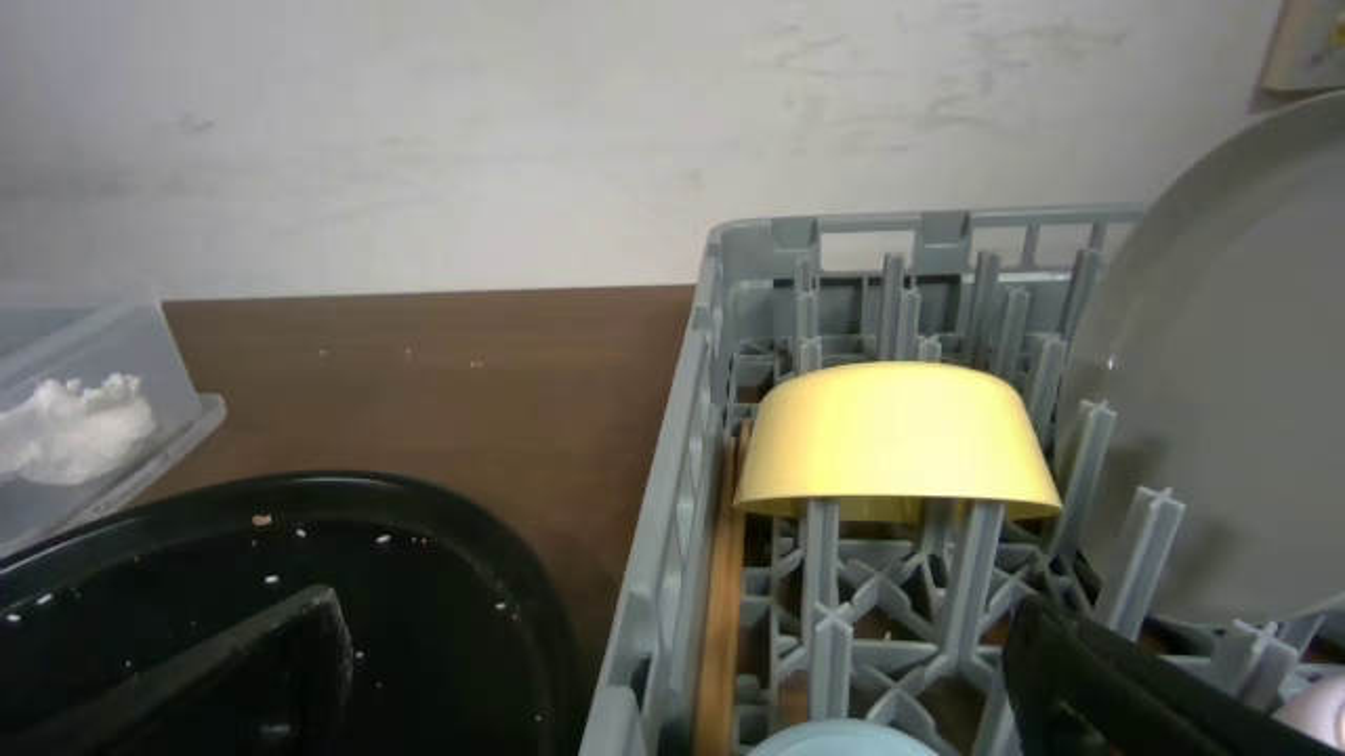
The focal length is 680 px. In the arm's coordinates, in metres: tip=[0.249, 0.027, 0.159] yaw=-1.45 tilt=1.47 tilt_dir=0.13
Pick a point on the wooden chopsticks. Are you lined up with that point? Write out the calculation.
Wooden chopsticks: at (723, 610)
Going straight down, the gripper lands: below the image
Error right in the image ≈ 0.010 m
Error up in the image ≈ 0.137 m
Image right, in the arm's axes = (cos(yaw), sin(yaw)) = (cos(-1.45), sin(-1.45)) = (0.121, -0.993)
Image up, in the arm's axes = (-sin(yaw), cos(yaw)) = (0.993, 0.121)
Move = error right * image right + error up * image up = 0.010 * (0.121, -0.993) + 0.137 * (0.993, 0.121) = (0.137, 0.007) m
Goal = tip + move = (0.249, 0.027) + (0.137, 0.007) = (0.386, 0.034) m
Length of the move = sqrt(0.137^2 + 0.007^2) = 0.137 m
Lined up (within 0.02 m)? 0.137 >= 0.02, so no
